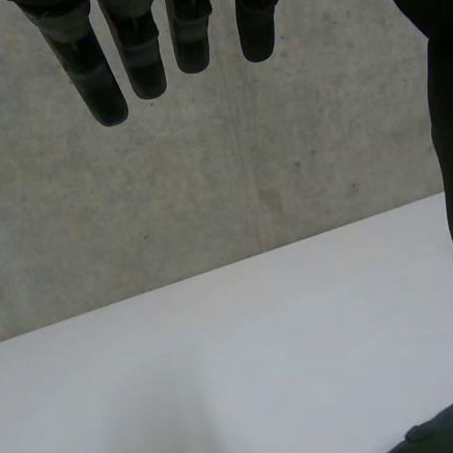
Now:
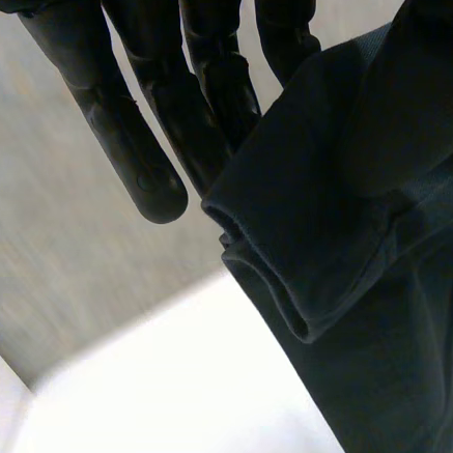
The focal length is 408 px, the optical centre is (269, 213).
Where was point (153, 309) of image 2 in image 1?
[101, 306]
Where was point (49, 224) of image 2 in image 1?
[9, 196]
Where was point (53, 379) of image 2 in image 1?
out of view
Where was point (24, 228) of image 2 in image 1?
out of view
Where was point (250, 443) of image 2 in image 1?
out of view
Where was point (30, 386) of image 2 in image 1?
out of view
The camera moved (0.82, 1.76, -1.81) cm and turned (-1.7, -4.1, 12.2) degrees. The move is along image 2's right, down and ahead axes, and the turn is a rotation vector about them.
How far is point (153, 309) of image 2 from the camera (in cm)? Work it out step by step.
Match in image 1: (101, 306)
Lens distortion: small
Without the rotation = (101, 306) rotated by (1.7, 4.1, -12.2) degrees = (156, 321)
Parallax in y = 321 - 309 = 12 px
Pixels from centre = 321 - 213 = 108 px
Depth = (focal length × move down - pixels from centre × move ahead) / parallax = (408 × 1.76 - 108 × (-1.81)) / 12 = (718.08 - (-195.48)) / 12 = 913.56 / 12 = 76.1 cm
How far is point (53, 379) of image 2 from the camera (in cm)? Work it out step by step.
Match in image 1: out of view, so can't triangulate
Depth ≈ 69.1 cm
